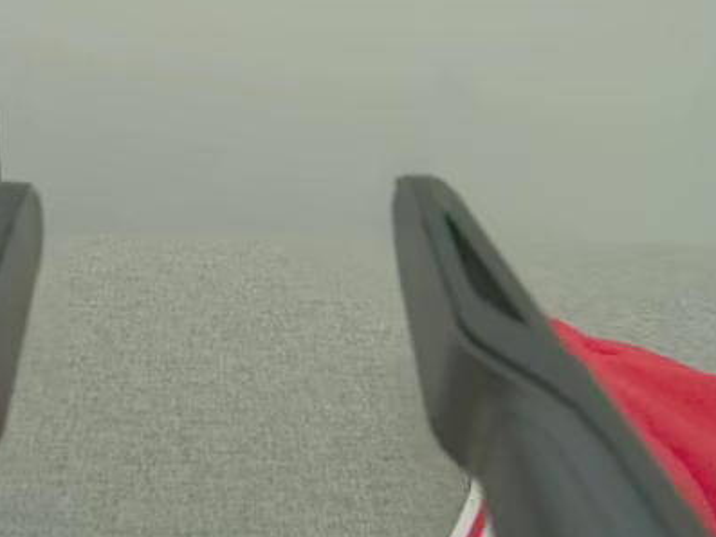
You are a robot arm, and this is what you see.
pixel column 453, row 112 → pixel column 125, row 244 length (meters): 0.38
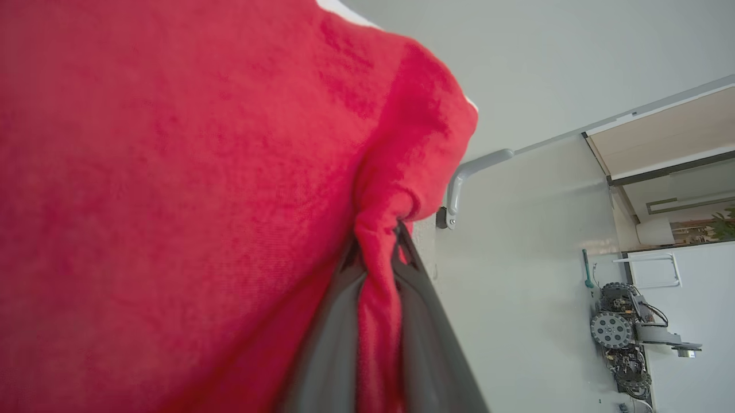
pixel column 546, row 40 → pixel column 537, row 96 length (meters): 0.13
